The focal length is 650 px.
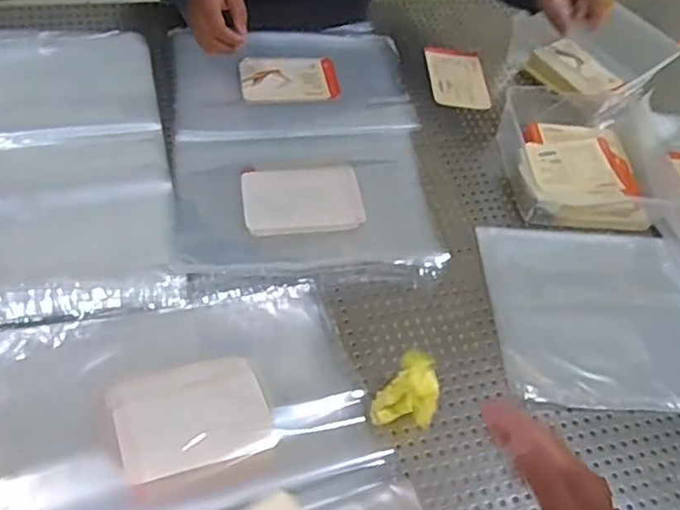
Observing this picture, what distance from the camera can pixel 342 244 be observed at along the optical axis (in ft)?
2.43

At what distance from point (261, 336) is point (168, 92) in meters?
0.39

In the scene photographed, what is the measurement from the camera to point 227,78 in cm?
88.3

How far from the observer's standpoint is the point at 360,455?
58.9 cm

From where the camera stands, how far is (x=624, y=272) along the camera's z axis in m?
0.79

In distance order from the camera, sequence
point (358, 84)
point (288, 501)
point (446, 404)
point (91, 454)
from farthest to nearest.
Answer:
point (358, 84)
point (446, 404)
point (91, 454)
point (288, 501)

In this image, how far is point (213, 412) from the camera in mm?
575

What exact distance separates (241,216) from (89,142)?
0.20 metres

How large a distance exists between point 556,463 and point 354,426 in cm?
21.9

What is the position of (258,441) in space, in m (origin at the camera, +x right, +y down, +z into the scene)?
(-0.072, 0.164, 0.565)

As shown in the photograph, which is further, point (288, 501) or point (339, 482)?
point (339, 482)

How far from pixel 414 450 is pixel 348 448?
69 millimetres

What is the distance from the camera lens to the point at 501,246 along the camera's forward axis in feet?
2.56

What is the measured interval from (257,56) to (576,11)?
0.46 m

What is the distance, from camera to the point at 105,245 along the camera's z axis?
0.69 m

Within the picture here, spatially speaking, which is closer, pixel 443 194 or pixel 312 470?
pixel 312 470

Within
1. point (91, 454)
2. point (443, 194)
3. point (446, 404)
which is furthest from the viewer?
point (443, 194)

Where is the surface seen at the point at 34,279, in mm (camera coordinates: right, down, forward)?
(-306, 25, 635)

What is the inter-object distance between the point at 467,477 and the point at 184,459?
0.855ft

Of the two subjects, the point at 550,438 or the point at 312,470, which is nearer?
the point at 550,438

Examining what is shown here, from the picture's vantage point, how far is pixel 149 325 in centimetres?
62.4

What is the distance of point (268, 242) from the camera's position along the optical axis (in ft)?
2.38

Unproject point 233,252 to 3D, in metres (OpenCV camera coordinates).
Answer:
(-0.118, -0.002, 0.710)
